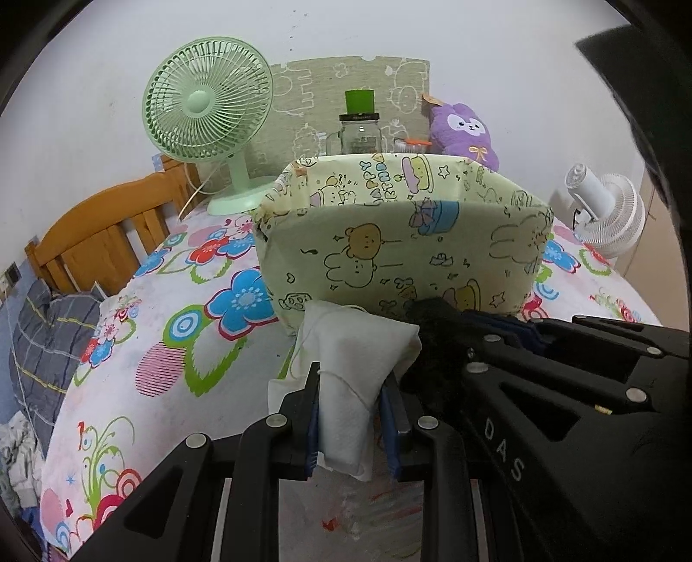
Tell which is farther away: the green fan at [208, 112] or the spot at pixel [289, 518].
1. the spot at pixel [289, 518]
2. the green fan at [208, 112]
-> 2. the green fan at [208, 112]
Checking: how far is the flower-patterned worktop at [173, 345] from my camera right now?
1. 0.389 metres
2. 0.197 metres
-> 2. 0.197 metres
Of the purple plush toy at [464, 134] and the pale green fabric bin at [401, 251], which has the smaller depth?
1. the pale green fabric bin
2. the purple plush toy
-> 1. the pale green fabric bin
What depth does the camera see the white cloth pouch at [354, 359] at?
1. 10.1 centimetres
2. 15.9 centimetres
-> 1. 10.1 centimetres
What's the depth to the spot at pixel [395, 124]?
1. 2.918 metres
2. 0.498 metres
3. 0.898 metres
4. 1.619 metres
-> 2. 0.498 metres
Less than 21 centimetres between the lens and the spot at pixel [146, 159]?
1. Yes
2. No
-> 2. No
